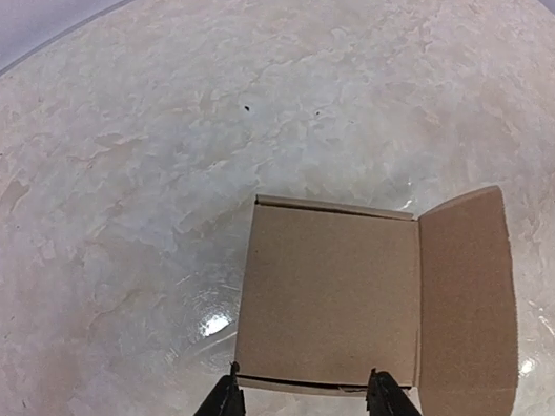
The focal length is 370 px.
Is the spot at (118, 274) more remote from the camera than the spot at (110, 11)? No
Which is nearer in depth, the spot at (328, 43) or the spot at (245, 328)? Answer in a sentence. The spot at (245, 328) is nearer.
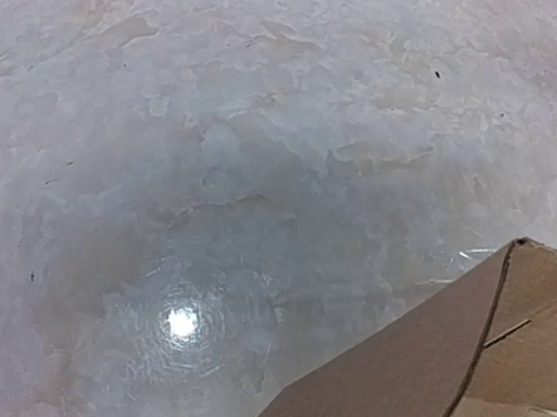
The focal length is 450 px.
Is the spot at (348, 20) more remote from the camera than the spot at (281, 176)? Yes
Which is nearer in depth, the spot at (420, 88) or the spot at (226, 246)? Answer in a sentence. The spot at (226, 246) is nearer.
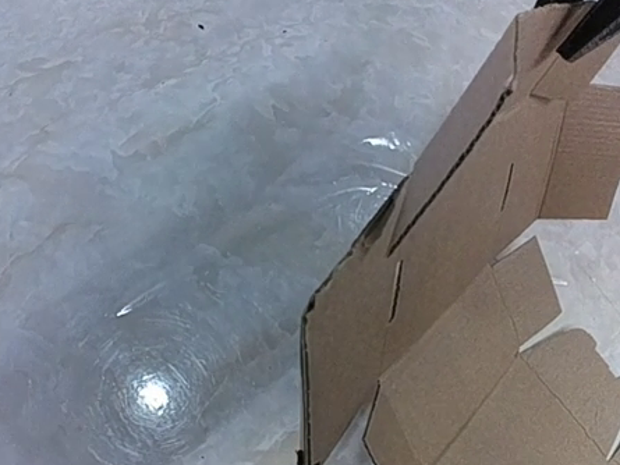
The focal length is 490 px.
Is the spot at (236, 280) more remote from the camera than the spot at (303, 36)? No
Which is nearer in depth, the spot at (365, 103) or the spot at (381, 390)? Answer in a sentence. The spot at (381, 390) is nearer.
